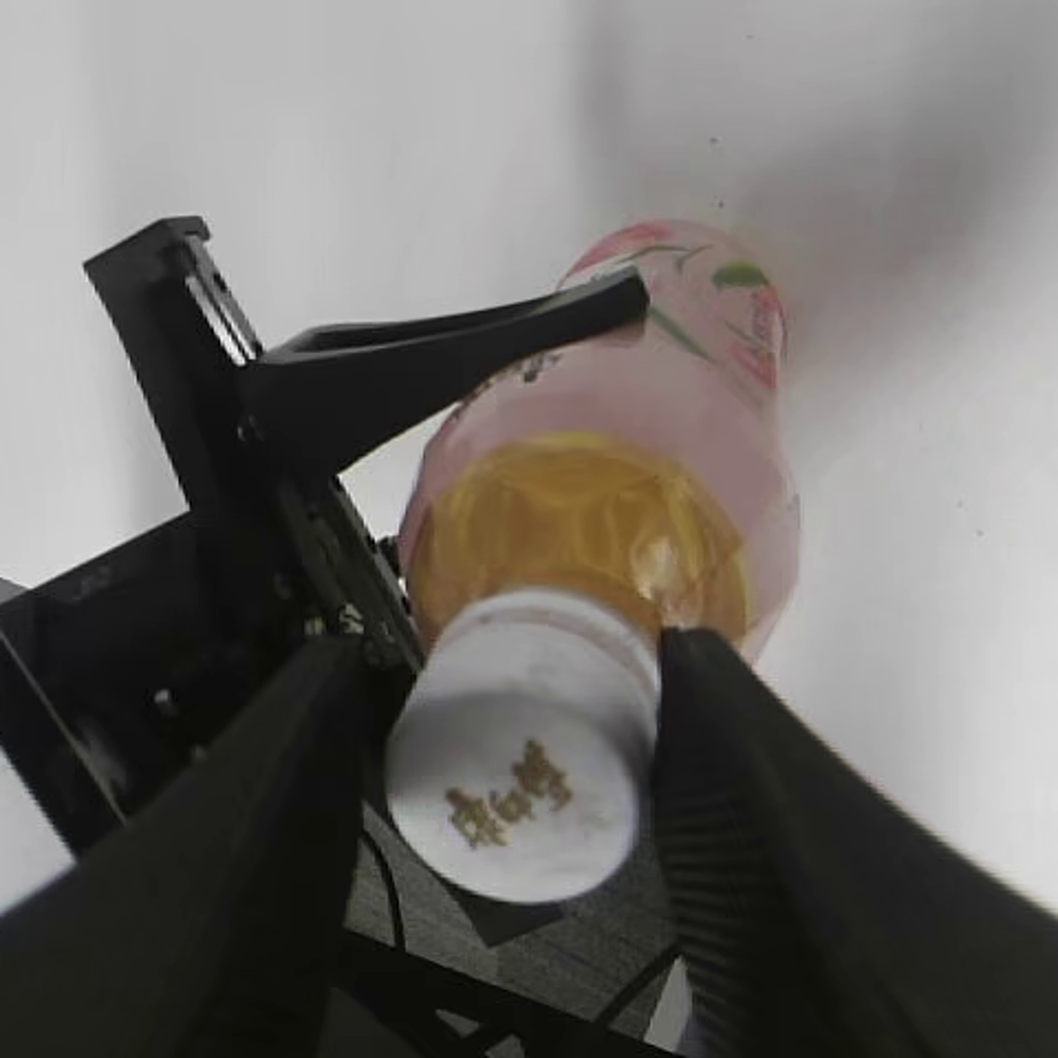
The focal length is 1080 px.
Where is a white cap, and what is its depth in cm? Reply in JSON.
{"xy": [521, 748], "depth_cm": 11.3}
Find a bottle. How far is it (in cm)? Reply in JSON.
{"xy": [605, 501], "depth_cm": 14.3}
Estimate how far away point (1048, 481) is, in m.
0.276
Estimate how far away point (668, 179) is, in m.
0.312
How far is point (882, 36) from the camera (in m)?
0.269
